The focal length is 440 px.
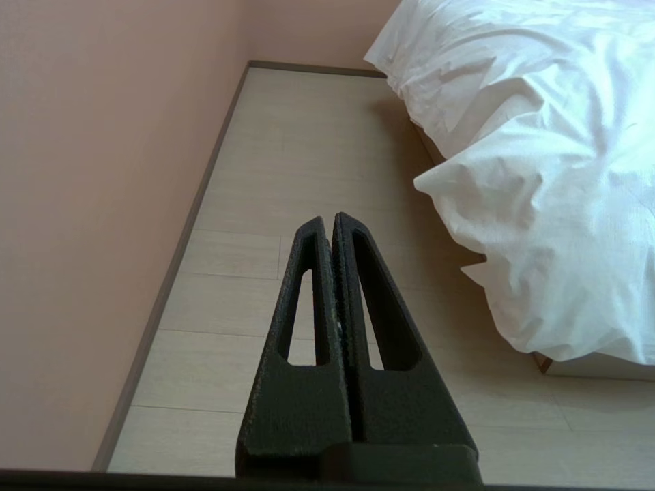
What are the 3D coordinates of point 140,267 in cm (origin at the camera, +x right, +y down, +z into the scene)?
(-37.2, 4.3, 85.8)

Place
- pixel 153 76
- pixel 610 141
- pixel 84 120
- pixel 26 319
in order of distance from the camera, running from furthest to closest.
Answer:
pixel 153 76
pixel 610 141
pixel 84 120
pixel 26 319

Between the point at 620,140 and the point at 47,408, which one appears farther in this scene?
the point at 620,140

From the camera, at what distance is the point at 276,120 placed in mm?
2114

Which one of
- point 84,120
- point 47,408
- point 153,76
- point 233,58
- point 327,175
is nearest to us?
point 47,408

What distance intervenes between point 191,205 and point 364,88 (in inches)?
68.22

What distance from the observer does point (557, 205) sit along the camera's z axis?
25.49 inches

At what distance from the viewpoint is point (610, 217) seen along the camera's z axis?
25.23 inches

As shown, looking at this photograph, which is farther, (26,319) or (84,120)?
(84,120)

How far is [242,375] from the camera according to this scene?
90.8 cm

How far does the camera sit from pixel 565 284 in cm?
66.6

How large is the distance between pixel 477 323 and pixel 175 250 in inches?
30.80

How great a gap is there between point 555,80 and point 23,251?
0.79 m

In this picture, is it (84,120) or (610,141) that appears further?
(610,141)

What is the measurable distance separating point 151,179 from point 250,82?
1822mm

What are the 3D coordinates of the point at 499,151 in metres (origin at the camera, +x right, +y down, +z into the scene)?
(0.253, -0.140, 0.687)

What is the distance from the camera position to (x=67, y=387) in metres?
0.57

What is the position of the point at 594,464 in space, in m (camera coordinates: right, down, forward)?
(0.510, 0.421, 0.891)

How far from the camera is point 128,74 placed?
0.72 m

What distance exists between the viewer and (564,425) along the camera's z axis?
92.5 centimetres

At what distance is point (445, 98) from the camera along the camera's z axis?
1.03 metres

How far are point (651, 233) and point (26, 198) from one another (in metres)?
0.80

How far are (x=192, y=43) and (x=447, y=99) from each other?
2.270ft
